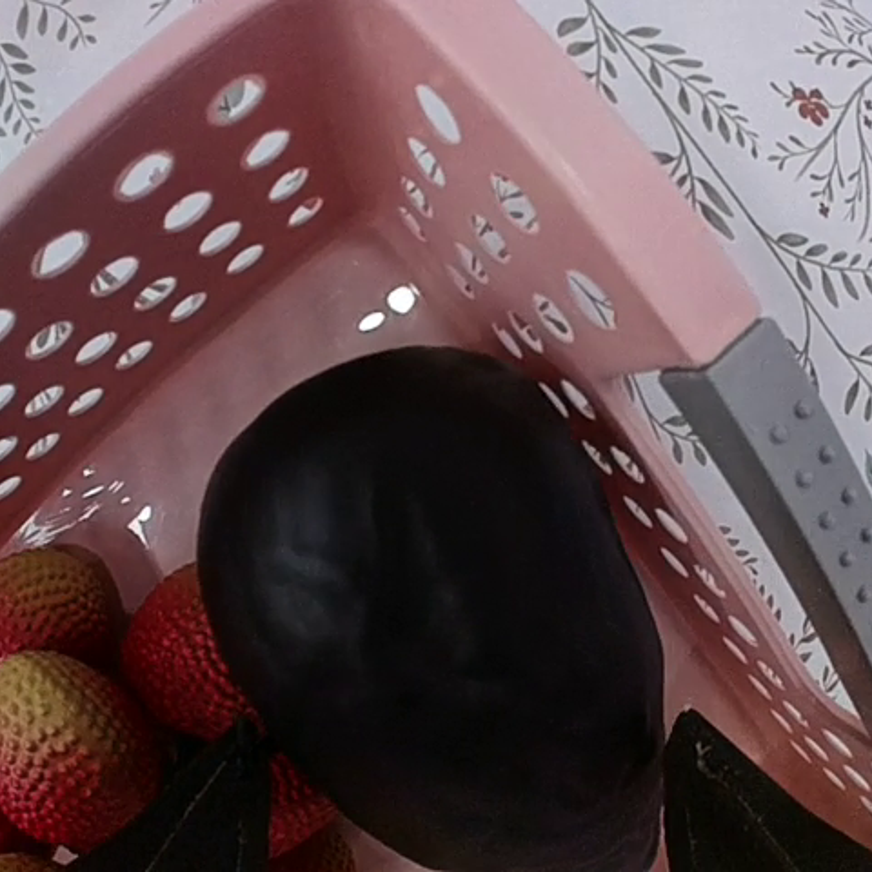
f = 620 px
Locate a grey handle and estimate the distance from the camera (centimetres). (818, 527), 6.3 cm
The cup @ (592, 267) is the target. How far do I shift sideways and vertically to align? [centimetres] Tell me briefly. I'd need a view that shows the cup, and this one doesn't.
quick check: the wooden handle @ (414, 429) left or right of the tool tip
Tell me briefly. I can't see the wooden handle here.
